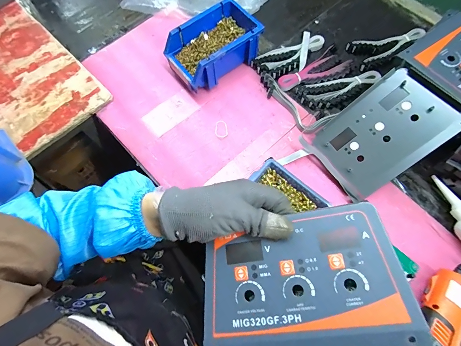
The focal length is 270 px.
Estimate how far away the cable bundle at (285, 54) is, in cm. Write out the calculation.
Edges: (258, 73), (324, 38)
True size ≈ 14.6 cm
Apparent size = √((324 - 258)² + (73 - 38)²) = 75 px
Distance = focal length · true size / apparent size = 270 · 14.6 / 75 = 52.6 cm
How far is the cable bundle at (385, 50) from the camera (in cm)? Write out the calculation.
Edges: (345, 49), (425, 33)
True size ≈ 16.1 cm
Apparent size = √((425 - 345)² + (49 - 33)²) = 82 px
Distance = focal length · true size / apparent size = 270 · 16.1 / 82 = 53.0 cm
